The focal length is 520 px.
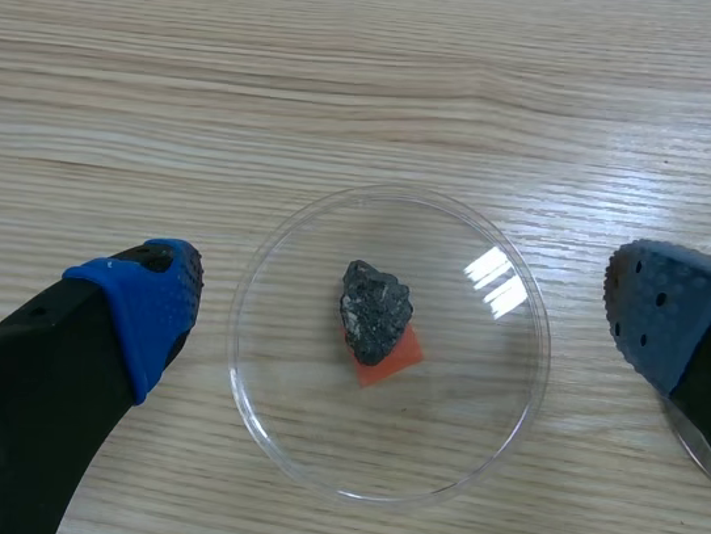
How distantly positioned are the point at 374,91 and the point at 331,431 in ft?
0.38

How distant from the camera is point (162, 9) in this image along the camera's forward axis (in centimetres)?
19.9

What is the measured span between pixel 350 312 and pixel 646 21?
0.15m

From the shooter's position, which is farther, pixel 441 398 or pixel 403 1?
pixel 403 1

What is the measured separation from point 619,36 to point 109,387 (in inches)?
7.79

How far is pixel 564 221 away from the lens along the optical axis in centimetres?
16.8

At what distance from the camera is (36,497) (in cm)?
7.1

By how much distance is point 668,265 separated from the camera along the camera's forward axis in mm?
89

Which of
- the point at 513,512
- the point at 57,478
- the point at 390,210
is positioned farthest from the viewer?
the point at 390,210

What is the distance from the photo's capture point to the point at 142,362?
0.315 ft

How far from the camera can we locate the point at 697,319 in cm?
8.4

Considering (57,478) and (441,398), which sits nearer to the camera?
(57,478)

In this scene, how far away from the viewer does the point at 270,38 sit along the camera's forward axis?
0.19m

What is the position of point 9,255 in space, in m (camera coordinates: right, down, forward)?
(-0.119, -0.004, 0.177)

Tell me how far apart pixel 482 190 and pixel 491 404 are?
6.9 centimetres

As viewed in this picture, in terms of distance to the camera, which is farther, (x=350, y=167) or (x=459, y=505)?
(x=350, y=167)

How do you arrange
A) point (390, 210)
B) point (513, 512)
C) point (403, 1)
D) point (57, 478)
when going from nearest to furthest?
point (57, 478) → point (513, 512) → point (390, 210) → point (403, 1)

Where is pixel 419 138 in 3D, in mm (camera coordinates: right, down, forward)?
(22, -45, 179)

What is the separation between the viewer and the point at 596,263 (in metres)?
0.16

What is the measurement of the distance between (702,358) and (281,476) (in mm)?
115

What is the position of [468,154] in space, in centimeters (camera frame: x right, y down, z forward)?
(3.9, -3.9, 17.6)

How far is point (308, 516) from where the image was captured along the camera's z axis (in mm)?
150

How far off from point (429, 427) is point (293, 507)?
4.6cm
